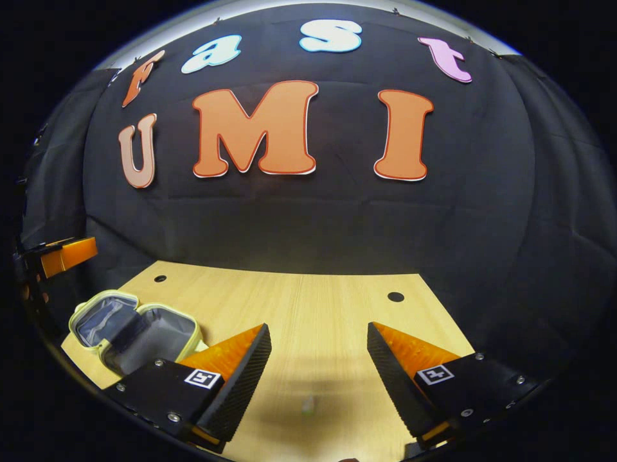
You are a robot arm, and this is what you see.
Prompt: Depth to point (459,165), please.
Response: about 19.0 inches

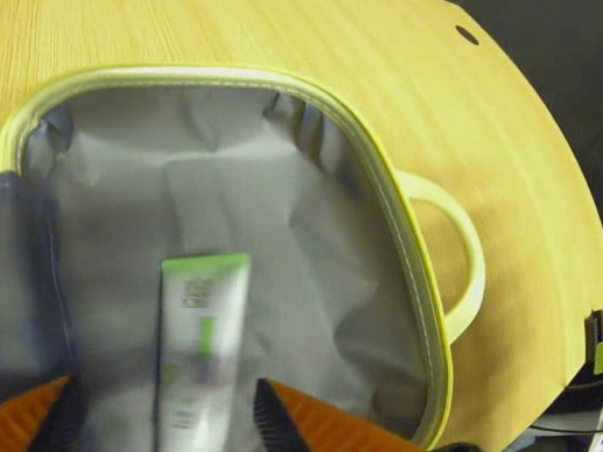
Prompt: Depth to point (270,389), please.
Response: about 5.6 inches

